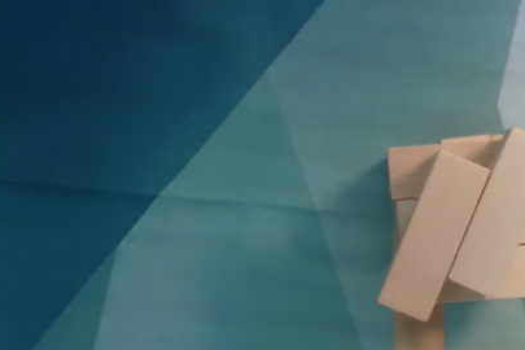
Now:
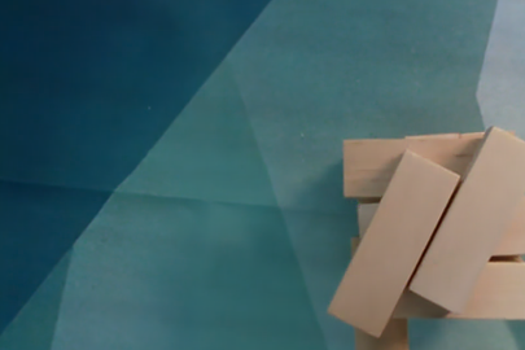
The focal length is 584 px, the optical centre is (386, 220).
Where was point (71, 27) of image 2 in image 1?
[121, 42]
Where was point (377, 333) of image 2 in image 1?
[425, 318]
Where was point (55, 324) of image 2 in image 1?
[99, 323]
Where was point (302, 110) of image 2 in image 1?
[337, 119]
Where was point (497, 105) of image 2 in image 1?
[517, 114]
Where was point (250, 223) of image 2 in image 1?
[288, 224]
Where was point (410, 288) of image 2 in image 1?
[450, 276]
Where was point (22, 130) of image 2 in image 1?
[71, 137]
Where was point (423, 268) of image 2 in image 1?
[460, 257]
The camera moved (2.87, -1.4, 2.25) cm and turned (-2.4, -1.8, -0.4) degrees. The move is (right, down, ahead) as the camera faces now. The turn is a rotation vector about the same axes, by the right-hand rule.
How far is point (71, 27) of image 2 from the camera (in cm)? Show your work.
Match in image 1: (121, 42)
Lens distortion: small
With the camera's turn undone = (121, 42) rotated by (2.4, 1.8, 0.4) degrees = (141, 16)
Disparity in x = 141 - 71 = 70 px
Pixels from centre = 141 - 386 = -245 px
Depth = (focal length * move right - pixels from centre * move ahead) / disparity = (584 * 2.87 - (-245) * 2.25) / 70 = (1676.08 - (-551.25)) / 70 = 2227.33 / 70 = 31.8 cm
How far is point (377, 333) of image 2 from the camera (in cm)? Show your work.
Match in image 1: (425, 318)
Lens distortion: small
With the camera's turn undone = (425, 318) rotated by (2.4, 1.8, 0.4) degrees = (443, 294)
Disparity in x = 443 - 377 = 66 px
Pixels from centre = 443 - 386 = 57 px
Depth = (focal length * move right - pixels from centre * move ahead) / disparity = (584 * 2.87 - 57 * 2.25) / 66 = (1676.08 - 128.25) / 66 = 1547.83 / 66 = 23.5 cm
